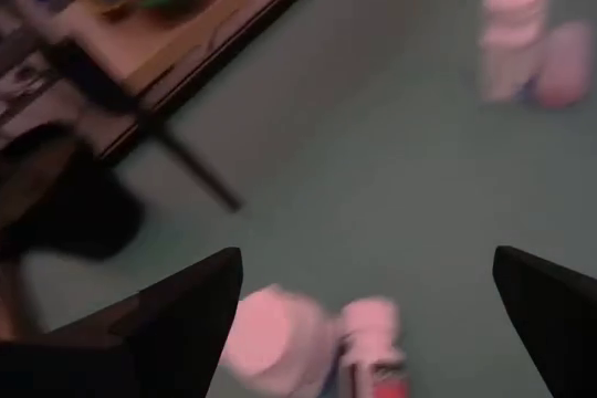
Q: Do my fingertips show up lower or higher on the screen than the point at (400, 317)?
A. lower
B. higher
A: B.
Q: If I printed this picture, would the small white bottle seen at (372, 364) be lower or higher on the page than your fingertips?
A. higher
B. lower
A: B.
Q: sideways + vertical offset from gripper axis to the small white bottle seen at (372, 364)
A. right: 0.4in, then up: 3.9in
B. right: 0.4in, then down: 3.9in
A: B.
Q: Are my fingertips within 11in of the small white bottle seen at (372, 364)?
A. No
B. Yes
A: B.
